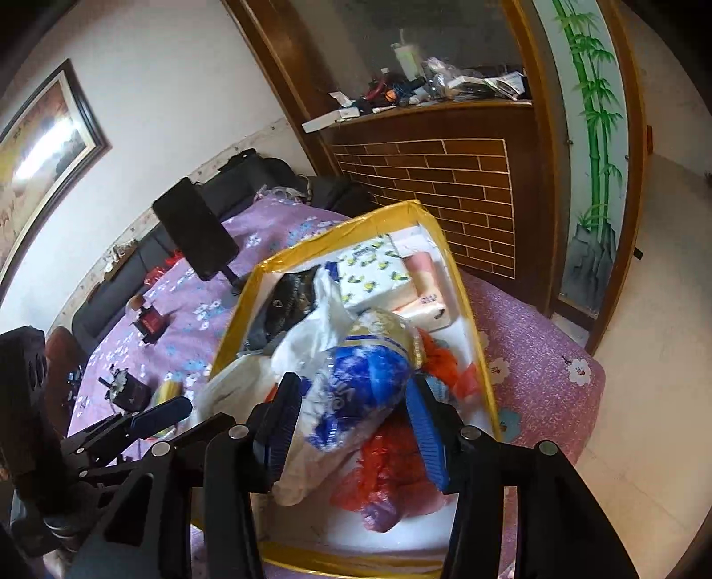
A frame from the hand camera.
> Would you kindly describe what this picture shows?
A black gripper is held over an open container of plastic bags and packages on a purple floral tablecloth, in a room with a dark sofa, a framed picture and a wooden partition.
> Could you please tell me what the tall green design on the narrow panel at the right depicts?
It depicts bamboo, with green stalks and leaves.
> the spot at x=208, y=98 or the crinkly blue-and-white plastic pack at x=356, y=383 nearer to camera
the crinkly blue-and-white plastic pack at x=356, y=383
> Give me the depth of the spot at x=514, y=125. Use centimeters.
49.0 cm
